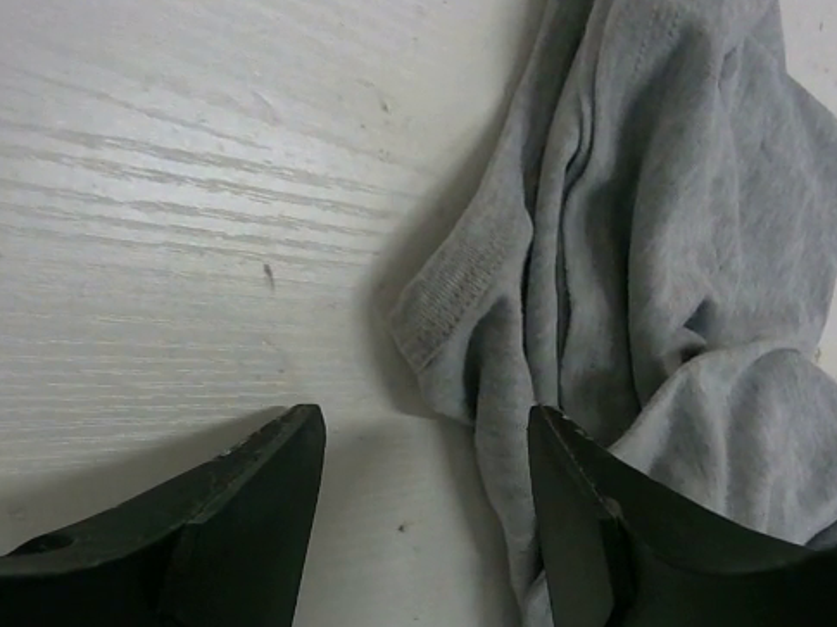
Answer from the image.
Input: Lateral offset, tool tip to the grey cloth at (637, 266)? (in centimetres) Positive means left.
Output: -5.9
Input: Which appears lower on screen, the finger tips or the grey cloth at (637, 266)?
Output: the finger tips
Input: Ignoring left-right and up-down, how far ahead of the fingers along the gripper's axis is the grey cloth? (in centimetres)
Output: 5.4
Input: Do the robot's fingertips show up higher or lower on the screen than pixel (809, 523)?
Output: higher
